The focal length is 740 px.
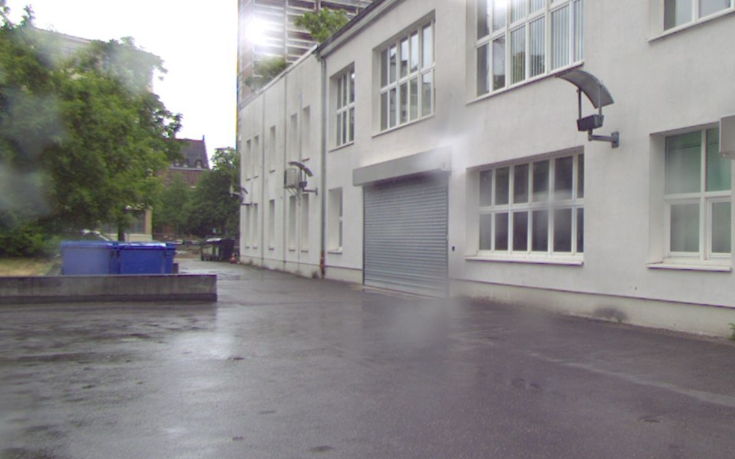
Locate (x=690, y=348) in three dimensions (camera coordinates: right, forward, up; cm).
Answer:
(424, 936, -150)

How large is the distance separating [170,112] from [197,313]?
141ft

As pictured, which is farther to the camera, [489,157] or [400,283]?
[400,283]

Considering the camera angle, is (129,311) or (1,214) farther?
(1,214)

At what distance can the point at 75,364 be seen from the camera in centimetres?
912

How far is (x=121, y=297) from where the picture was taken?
15599mm

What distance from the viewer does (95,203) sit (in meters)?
24.4

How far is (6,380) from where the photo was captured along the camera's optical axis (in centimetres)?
806

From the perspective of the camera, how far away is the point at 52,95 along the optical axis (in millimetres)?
22719

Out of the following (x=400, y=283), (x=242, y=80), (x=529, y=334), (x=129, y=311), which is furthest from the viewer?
(x=242, y=80)

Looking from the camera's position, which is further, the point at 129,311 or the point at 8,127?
the point at 8,127

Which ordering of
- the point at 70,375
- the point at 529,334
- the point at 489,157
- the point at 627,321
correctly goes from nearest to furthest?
1. the point at 70,375
2. the point at 529,334
3. the point at 627,321
4. the point at 489,157

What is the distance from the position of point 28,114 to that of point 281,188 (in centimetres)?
1331

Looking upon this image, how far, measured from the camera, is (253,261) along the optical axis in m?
40.5

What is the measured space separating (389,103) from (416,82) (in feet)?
12.0

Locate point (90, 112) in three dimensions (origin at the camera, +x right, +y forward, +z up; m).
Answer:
(-8.24, 23.39, 3.40)

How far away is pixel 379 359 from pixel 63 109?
646 inches

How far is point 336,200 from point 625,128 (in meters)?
17.1

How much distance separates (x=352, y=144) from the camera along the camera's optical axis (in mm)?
25898

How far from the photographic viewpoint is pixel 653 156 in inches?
469

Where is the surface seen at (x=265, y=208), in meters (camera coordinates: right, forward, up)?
(-5.04, 37.96, 1.02)

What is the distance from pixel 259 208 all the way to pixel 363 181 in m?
15.7

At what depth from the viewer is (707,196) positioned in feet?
36.5
